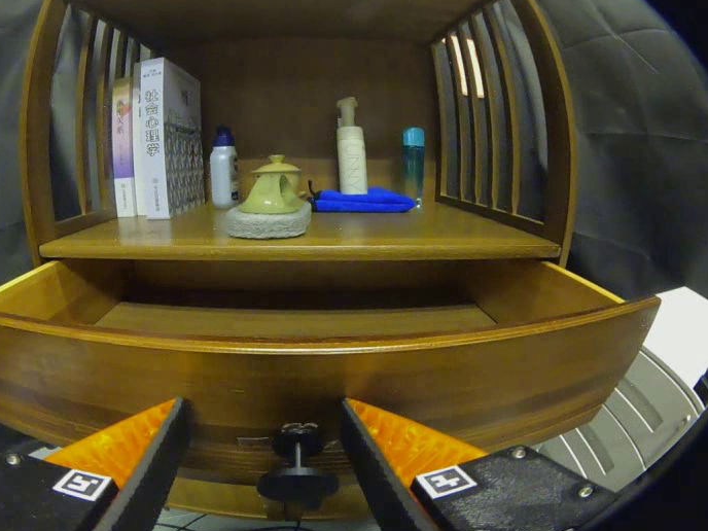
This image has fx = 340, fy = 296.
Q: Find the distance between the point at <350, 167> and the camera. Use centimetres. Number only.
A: 49.7
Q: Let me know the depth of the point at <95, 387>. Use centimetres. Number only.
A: 11.6
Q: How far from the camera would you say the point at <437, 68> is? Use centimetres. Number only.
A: 50.6
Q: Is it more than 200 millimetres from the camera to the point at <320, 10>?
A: Yes.
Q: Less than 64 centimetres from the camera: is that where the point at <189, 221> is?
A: Yes.
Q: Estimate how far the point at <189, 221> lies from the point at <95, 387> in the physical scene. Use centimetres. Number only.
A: 27.5
